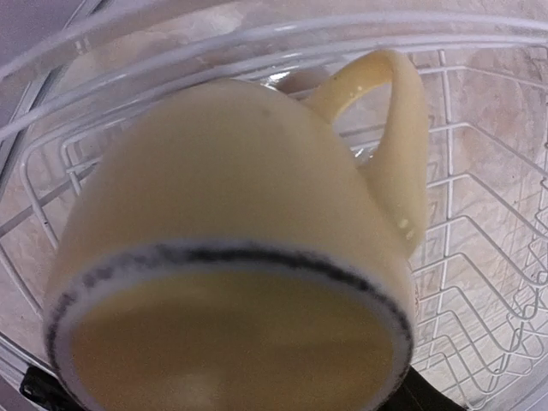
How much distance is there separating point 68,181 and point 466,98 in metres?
0.248

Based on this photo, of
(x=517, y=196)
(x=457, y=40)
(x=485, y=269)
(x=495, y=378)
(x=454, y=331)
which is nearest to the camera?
(x=457, y=40)

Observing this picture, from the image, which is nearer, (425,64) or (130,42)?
(130,42)

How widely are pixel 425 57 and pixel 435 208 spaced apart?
100mm

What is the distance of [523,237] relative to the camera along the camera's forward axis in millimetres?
224

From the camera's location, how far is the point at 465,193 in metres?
0.189

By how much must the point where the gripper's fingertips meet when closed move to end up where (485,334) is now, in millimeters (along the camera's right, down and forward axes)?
(253, 104, 186)

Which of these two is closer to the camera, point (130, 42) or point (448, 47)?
point (130, 42)

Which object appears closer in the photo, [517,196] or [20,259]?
[20,259]

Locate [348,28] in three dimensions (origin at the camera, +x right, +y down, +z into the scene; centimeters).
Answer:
(3.9, -9.3, 13.6)

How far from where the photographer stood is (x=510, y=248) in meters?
0.226

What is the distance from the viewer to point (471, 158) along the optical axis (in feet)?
0.587

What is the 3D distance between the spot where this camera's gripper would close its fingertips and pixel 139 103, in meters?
0.131

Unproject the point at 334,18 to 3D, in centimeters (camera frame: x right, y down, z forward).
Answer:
(3.1, -9.7, 13.3)

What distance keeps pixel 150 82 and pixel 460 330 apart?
1.140ft

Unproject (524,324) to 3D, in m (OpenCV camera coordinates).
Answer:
(0.353, 0.168, 0.302)

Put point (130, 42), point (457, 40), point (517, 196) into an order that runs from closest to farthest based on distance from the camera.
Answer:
point (130, 42), point (457, 40), point (517, 196)

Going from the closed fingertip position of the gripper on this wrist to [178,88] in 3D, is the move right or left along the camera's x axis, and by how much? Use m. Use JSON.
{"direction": "left", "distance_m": 0.049}

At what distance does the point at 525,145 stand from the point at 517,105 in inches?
1.41

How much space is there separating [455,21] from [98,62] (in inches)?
8.11

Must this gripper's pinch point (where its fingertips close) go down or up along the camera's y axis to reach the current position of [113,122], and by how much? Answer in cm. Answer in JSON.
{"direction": "up", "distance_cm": 9.4}

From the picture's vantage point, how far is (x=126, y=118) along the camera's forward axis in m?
0.138

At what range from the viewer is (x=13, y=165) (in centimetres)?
13.4

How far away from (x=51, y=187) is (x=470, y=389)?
572 millimetres

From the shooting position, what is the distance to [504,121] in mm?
171

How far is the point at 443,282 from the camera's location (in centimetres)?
22.2

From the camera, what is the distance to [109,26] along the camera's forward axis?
0.385ft
